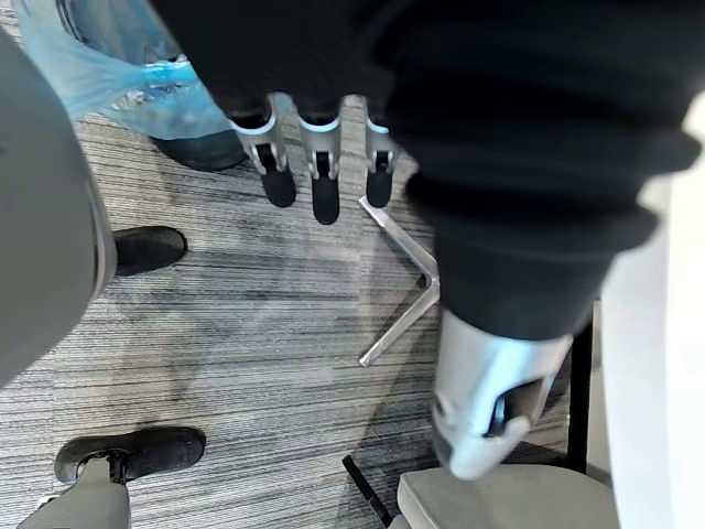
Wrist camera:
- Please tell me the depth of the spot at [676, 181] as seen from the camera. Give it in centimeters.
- About 11.7 cm.
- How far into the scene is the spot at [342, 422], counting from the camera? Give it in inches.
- About 25.3 in.
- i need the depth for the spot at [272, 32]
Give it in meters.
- About 0.054 m.
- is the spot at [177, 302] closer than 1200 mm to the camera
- Yes.
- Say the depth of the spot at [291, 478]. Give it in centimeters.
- About 61.0 cm.
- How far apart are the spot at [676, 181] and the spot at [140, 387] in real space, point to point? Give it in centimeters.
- About 63.8 cm.
